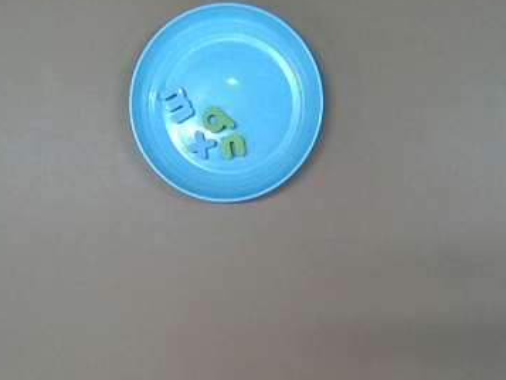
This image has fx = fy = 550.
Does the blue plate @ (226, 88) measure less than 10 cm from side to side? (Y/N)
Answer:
N
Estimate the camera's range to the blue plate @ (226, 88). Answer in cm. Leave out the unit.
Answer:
57.9
